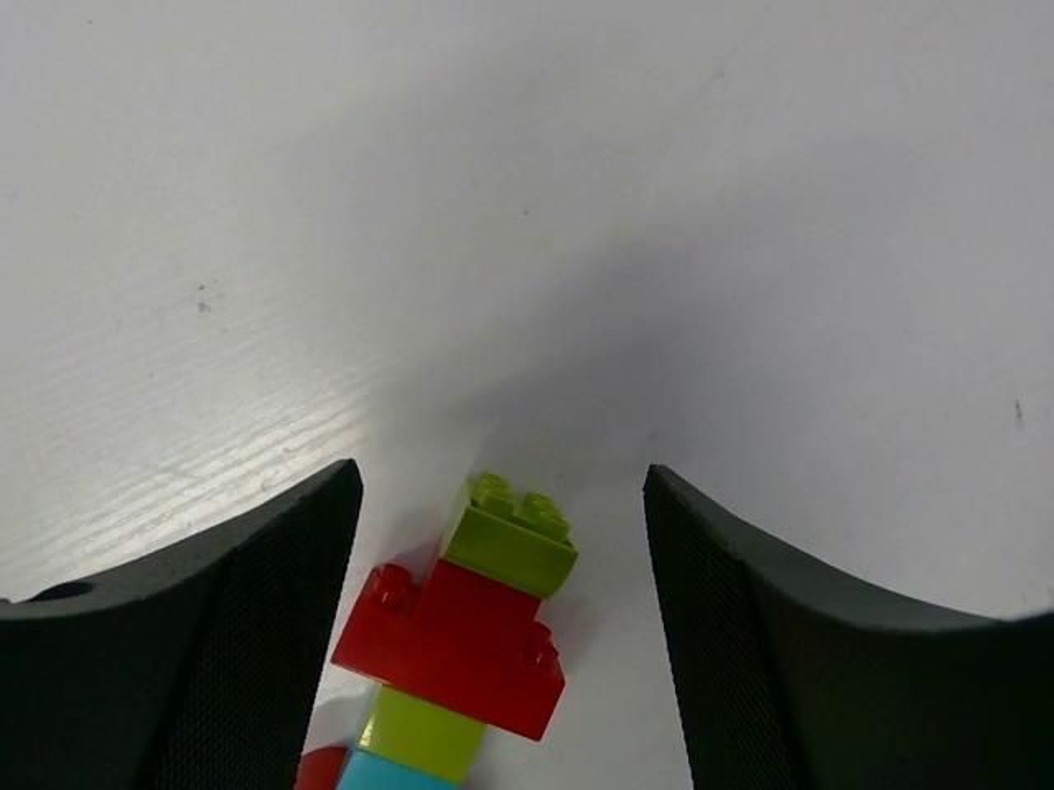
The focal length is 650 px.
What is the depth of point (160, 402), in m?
0.198
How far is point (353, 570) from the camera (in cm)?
20.5
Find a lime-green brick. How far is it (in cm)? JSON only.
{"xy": [514, 542], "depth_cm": 16.8}
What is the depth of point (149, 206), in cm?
19.6
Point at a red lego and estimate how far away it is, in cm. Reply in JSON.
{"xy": [503, 687], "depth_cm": 17.9}
